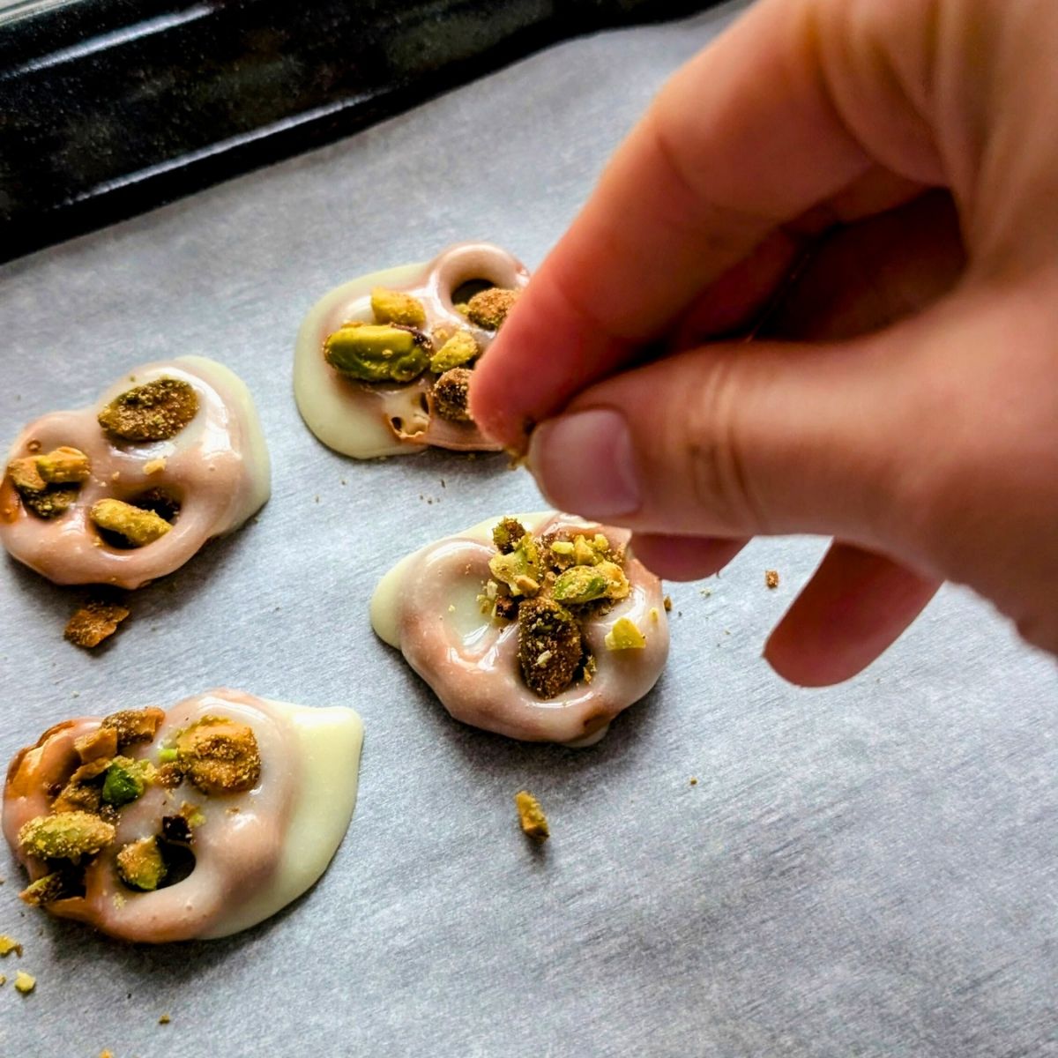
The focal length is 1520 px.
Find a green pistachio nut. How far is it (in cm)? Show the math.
Location: (376, 353)
Opposite edges: (324, 348), (428, 358)
Span in the image = √((428 − 324)² + (358 − 348)²) = 104 px
Actual span ≈ 1.7 cm
Distance = focal length × actual span ÷ span in the image = 1520 × 1.7 ÷ 104 = 24.8 cm
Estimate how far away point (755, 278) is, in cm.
17.6
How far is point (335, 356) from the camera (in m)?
0.245
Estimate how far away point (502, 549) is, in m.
0.235
